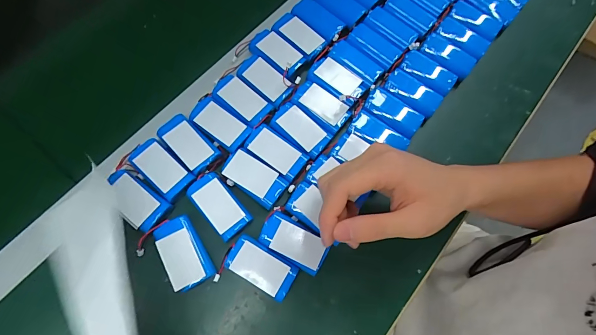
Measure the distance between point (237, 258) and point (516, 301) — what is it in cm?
24.2

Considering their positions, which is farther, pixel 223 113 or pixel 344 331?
pixel 223 113

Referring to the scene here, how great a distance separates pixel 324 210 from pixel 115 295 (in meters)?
0.209

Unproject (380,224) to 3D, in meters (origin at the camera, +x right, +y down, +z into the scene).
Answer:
(0.062, 0.043, 0.250)

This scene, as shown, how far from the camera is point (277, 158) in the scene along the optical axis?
35.1cm

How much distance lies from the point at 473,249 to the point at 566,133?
1343 millimetres

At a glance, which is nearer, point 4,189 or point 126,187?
point 126,187

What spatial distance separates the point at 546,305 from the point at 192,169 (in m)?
0.326

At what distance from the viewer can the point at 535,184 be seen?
31.6cm

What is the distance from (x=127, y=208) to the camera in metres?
0.321

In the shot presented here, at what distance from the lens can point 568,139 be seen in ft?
4.636

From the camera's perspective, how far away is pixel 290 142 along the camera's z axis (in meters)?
0.359

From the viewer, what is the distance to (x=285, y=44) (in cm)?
39.6

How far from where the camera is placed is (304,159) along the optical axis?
35.5 cm

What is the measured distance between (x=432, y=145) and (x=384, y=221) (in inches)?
6.88

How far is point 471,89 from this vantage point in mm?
405

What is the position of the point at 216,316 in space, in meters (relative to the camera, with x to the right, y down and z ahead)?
(-0.078, 0.143, 0.318)

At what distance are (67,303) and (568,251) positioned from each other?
435mm

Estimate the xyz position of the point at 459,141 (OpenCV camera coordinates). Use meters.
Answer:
(0.190, -0.031, 0.390)

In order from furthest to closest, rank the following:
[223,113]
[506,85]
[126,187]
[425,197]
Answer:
[506,85]
[223,113]
[126,187]
[425,197]

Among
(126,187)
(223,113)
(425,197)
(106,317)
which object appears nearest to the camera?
(425,197)

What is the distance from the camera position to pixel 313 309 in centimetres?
32.3
